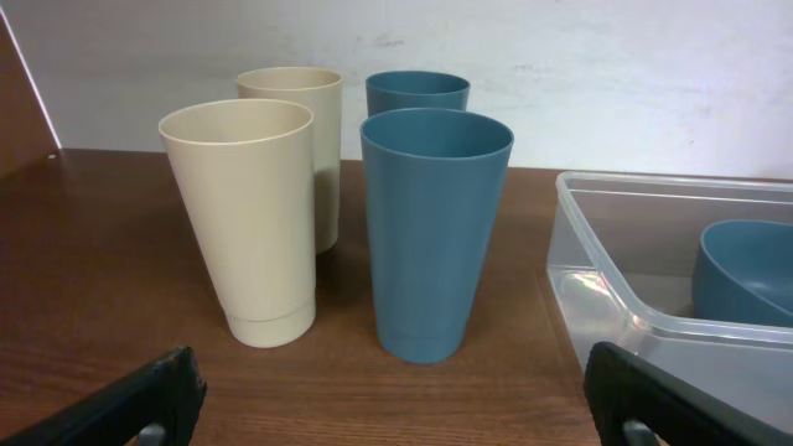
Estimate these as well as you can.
Imagine wiping the image blank with a sideways stroke beginning at the right border. Does the container at x=635, y=218 vanish ahead of the centre point? Return JSON.
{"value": "yes"}
After spinning the image a half circle, would the blue bowl at x=745, y=265 lie right or left of centre? Return JSON.
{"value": "left"}
